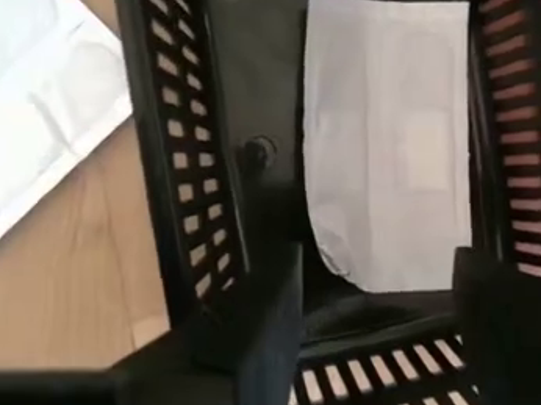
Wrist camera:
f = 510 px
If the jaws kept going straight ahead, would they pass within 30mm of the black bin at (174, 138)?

no

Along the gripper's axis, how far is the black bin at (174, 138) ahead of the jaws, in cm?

0.7cm

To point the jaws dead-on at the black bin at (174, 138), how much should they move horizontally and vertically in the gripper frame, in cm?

left by 4.4cm; up by 2.7cm

